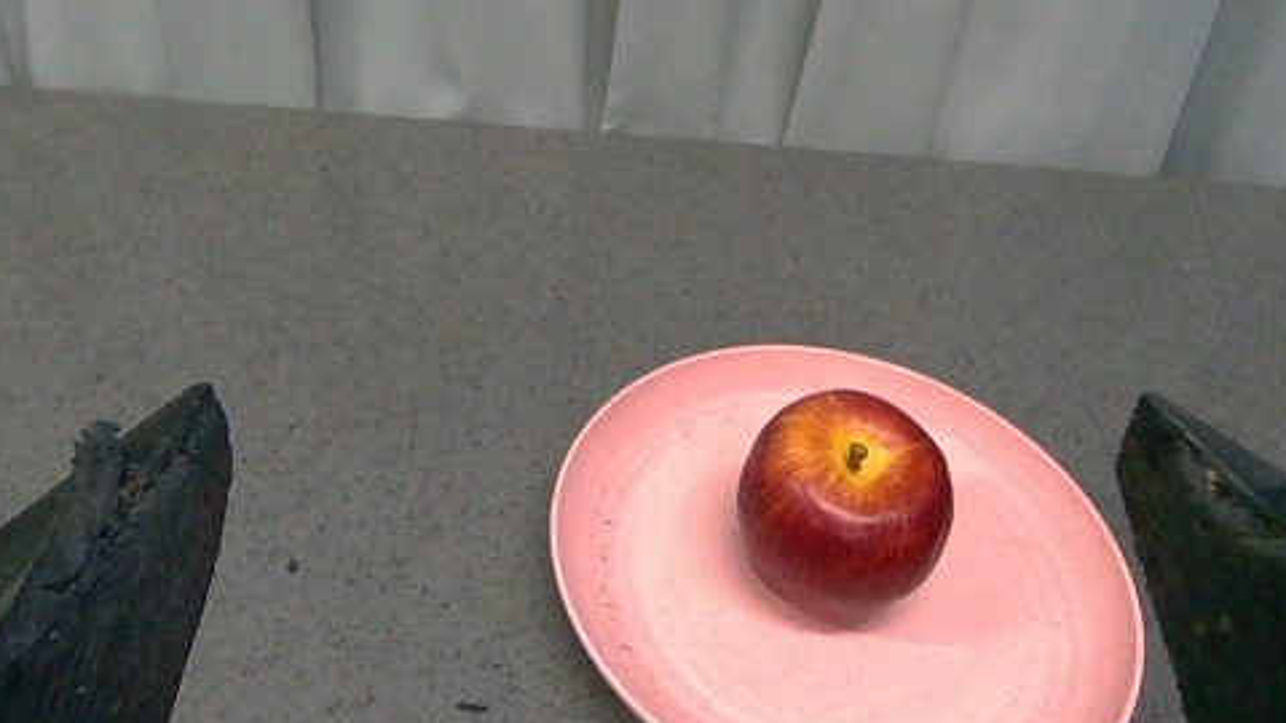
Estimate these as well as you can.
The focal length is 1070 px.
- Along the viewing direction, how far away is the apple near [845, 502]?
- 37.8cm
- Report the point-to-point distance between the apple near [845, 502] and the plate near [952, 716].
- 8.7cm
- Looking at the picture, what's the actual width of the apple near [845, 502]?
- 7.4cm
